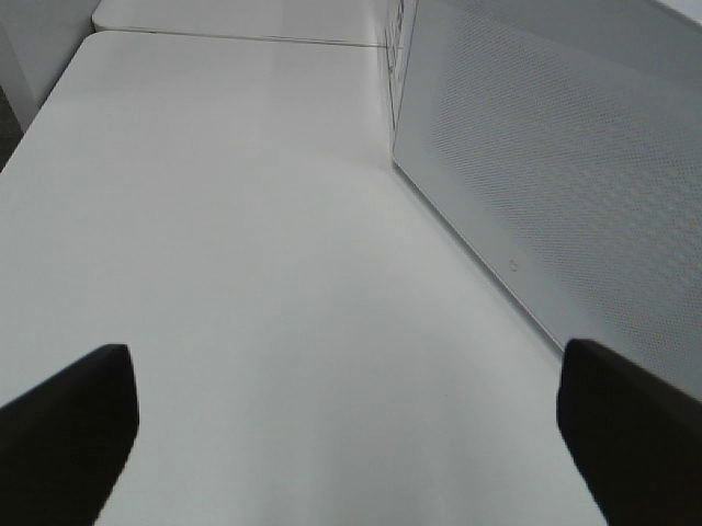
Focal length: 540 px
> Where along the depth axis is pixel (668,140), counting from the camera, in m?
0.263 metres
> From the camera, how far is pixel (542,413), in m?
0.358 metres
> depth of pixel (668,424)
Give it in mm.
86 millimetres
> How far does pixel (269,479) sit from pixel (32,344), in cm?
18.8 centimetres
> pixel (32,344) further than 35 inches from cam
nope
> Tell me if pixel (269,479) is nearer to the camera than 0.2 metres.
nope
